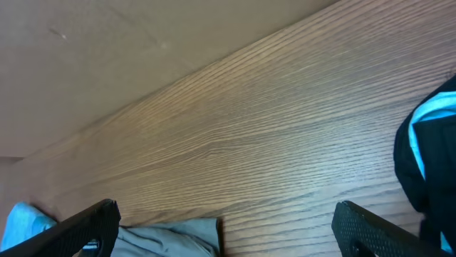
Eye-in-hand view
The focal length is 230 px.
<question>Quick check: fingertips to the black garment near column 431, row 193, along the approach axis, how far? In cm, please. Number only.</question>
<answer>10</answer>
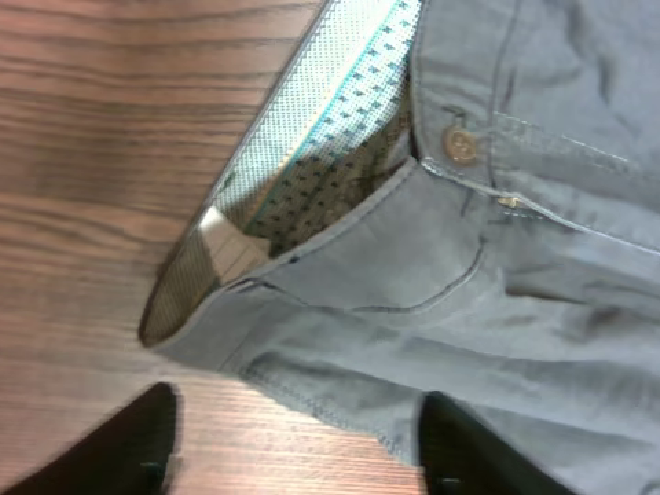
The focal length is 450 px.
<question>Quick check: fingertips to the grey garment near column 549, row 308, along the approach axis, how far? In cm, please. Number only.</question>
<answer>9</answer>
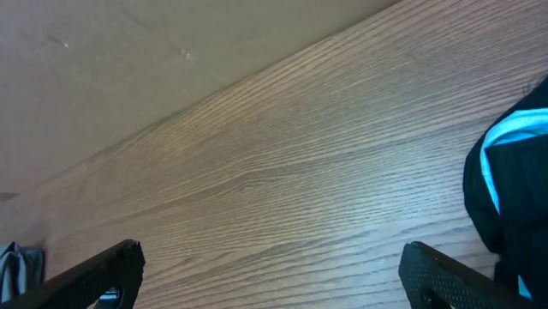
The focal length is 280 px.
<question>Quick check: fingertips to the black garment near column 512, row 231, along the approach axis, how far? In cm, please. Number only.</question>
<answer>10</answer>
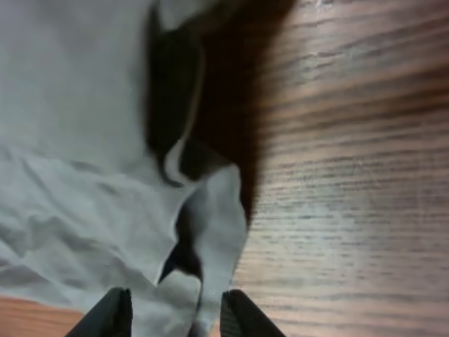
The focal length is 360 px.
<question>Quick check: fingertips to the grey garment near column 21, row 172, along the approach axis, how far? In cm, please. Number only.</question>
<answer>9</answer>
